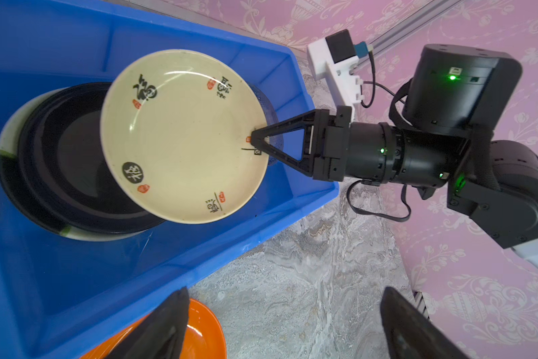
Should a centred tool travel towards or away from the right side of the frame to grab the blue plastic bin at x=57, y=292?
Away from
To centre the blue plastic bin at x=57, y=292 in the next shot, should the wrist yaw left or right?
Left
